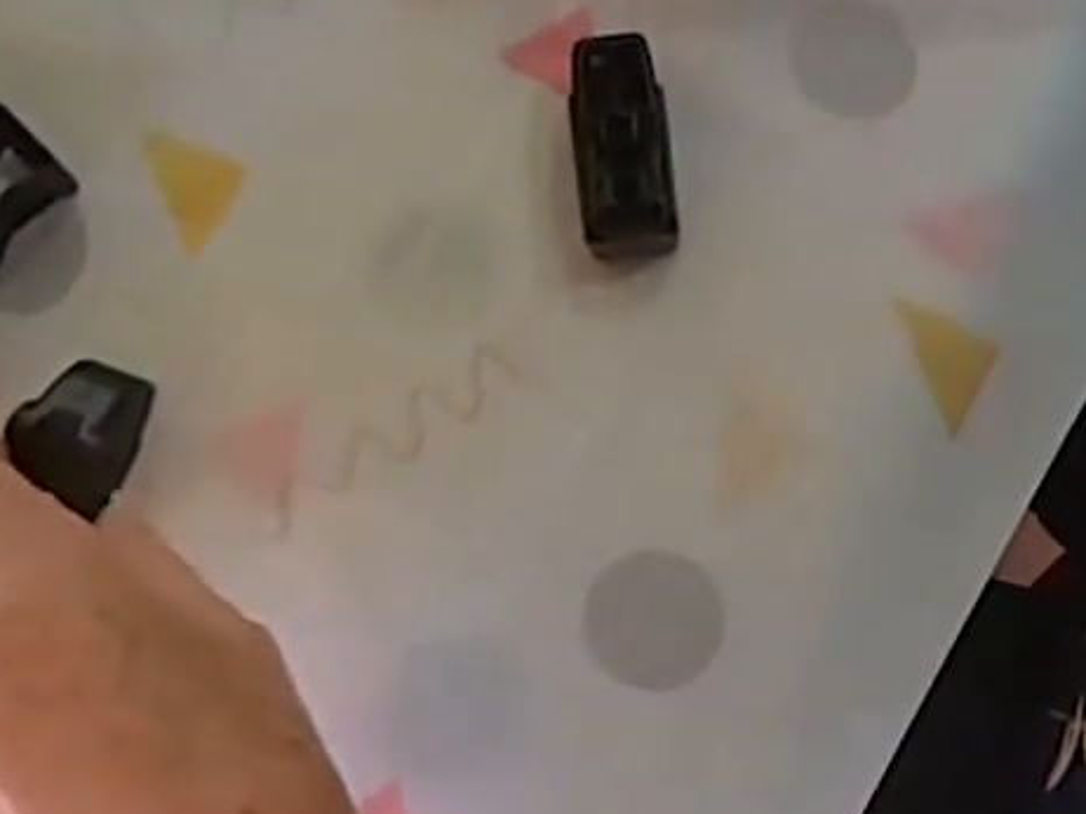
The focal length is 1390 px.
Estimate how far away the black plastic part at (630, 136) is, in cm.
33.1
